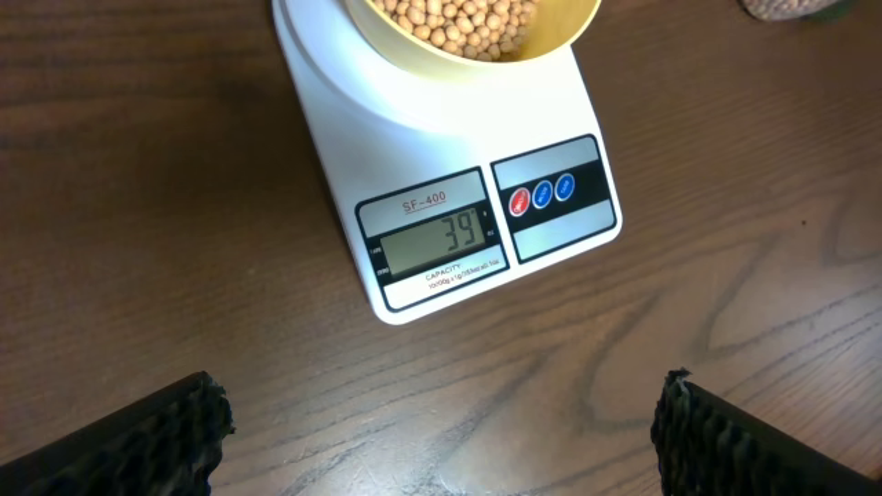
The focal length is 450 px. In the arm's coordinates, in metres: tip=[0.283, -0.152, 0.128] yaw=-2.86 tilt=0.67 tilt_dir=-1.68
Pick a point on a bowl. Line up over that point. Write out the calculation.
Bowl: pixel (383, 33)
Where the gripper would land: (362, 353)
Error right in the image ≈ -0.006 m (as if seen from straight overhead; perspective puts the point's pixel right of the landing spot)
Error up in the image ≈ 0.124 m
Image right, in the arm's axes = (cos(yaw), sin(yaw)) = (cos(-2.86), sin(-2.86)) = (-0.961, -0.278)
Image up, in the arm's axes = (-sin(yaw), cos(yaw)) = (0.278, -0.961)
Move = error right * image right + error up * image up = -0.006 * (-0.961, -0.278) + 0.124 * (0.278, -0.961) = (0.040, -0.117) m
Target = tip + move = (0.283, -0.152) + (0.040, -0.117) = (0.323, -0.269) m
Length of the move = sqrt(0.040^2 + (-0.117)^2) = 0.124 m
Lined up to begin with (within 0.02 m)? 0.124 >= 0.02, so no
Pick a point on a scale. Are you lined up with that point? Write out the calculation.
Scale: pixel (466, 164)
Where the gripper would land: (362, 353)
Error right in the image ≈ 0.045 m
Error up in the image ≈ 0.094 m
Image right, in the arm's axes = (cos(yaw), sin(yaw)) = (cos(-2.86), sin(-2.86)) = (-0.961, -0.278)
Image up, in the arm's axes = (-sin(yaw), cos(yaw)) = (0.278, -0.961)
Move = error right * image right + error up * image up = 0.045 * (-0.961, -0.278) + 0.094 * (0.278, -0.961) = (-0.017, -0.103) m
Target = tip + move = (0.283, -0.152) + (-0.017, -0.103) = (0.266, -0.255) m
Length of the move = sqrt((-0.017)^2 + (-0.103)^2) = 0.104 m
Lined up (within 0.02 m)? 0.104 >= 0.02, so no
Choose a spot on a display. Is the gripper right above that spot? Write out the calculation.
Display: pixel (445, 236)
Where the gripper would land: (362, 353)
Error right in the image ≈ 0.037 m
Error up in the image ≈ 0.058 m
Image right, in the arm's axes = (cos(yaw), sin(yaw)) = (cos(-2.86), sin(-2.86)) = (-0.961, -0.278)
Image up, in the arm's axes = (-sin(yaw), cos(yaw)) = (0.278, -0.961)
Move = error right * image right + error up * image up = 0.037 * (-0.961, -0.278) + 0.058 * (0.278, -0.961) = (-0.019, -0.066) m
Target = tip + move = (0.283, -0.152) + (-0.019, -0.066) = (0.264, -0.218) m
Length of the move = sqrt((-0.019)^2 + (-0.066)^2) = 0.069 m
Lined up (within 0.02 m)? 0.069 >= 0.02, so no
